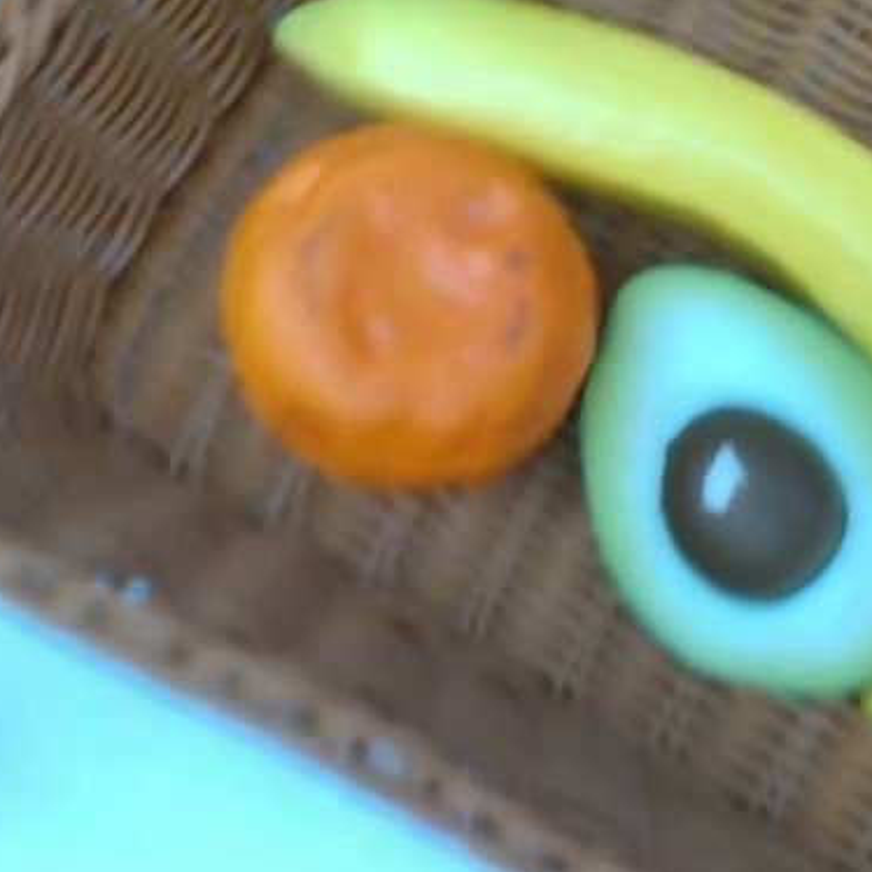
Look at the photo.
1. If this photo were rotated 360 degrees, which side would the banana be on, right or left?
right
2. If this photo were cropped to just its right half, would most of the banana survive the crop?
yes
